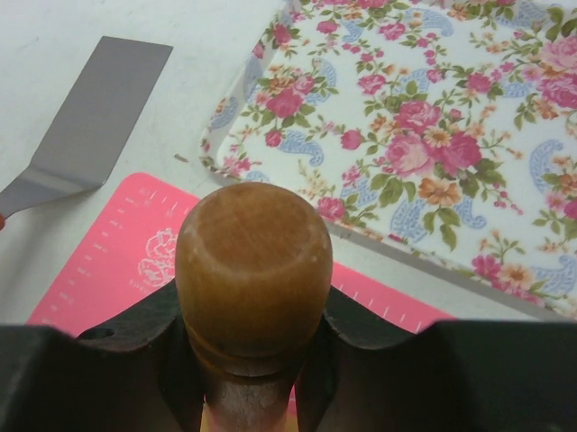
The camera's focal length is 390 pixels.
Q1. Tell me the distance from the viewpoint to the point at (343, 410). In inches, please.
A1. Estimated at 2.5 in.

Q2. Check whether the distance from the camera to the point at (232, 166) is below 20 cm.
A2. No.

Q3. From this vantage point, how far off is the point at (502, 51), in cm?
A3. Roughly 28.9 cm.

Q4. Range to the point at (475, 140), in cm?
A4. It's roughly 26.5 cm from the lens.

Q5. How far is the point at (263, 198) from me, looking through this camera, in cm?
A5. I'd estimate 7.3 cm.

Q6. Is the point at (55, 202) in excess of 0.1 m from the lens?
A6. Yes.

